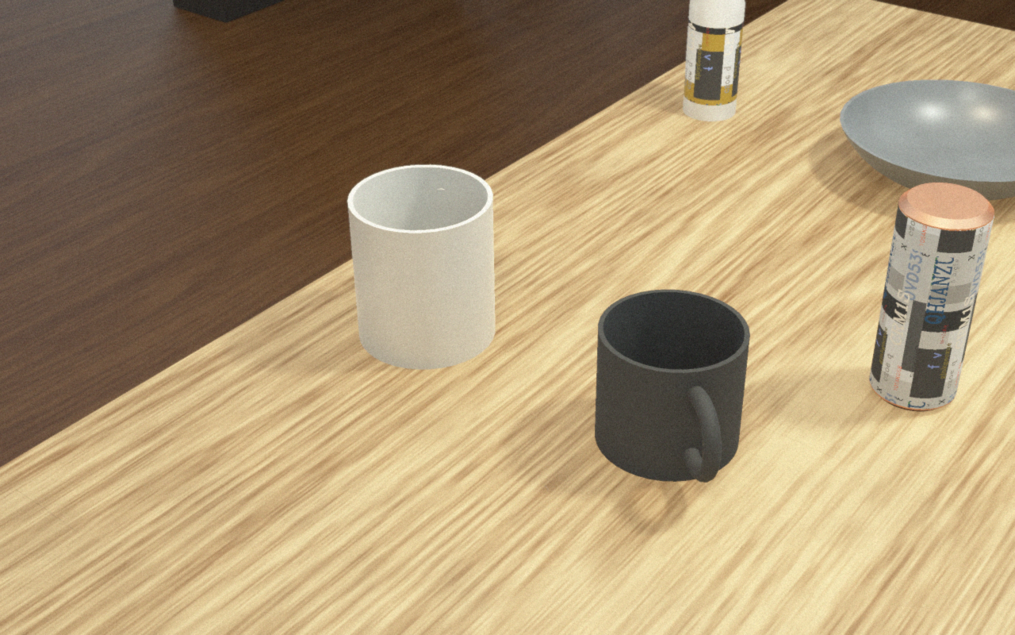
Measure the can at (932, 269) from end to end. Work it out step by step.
Real size ≈ 14.0 cm
Edge pixels: (904, 409), (951, 183)
Apparent size = √((951 − 904)² + (409 − 183)²) = 231 px
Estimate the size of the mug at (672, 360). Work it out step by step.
Real size ≈ 11.4 cm
Edge pixels: (666, 480), (676, 290)
Apparent size = √((676 − 666)² + (480 − 290)²) = 190 px
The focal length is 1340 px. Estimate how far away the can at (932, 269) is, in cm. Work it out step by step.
Distance from the camera = focal length × real size / apparent size = 1340 × 14.0 / 231 = 81.2 cm
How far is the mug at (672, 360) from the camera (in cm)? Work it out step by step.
Distance from the camera = focal length × real size / apparent size = 1340 × 11.4 / 190 = 80.4 cm
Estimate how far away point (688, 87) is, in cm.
117.5
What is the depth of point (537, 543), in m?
0.727
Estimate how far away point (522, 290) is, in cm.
94.6
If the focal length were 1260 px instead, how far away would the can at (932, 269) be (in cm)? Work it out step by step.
Distance from the camera = focal length × real size / apparent size = 1260 × 14.0 / 231 = 76.4 cm
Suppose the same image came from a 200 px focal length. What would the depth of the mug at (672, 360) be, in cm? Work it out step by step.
Distance from the camera = focal length × real size / apparent size = 200 × 11.4 / 190 = 12.0 cm
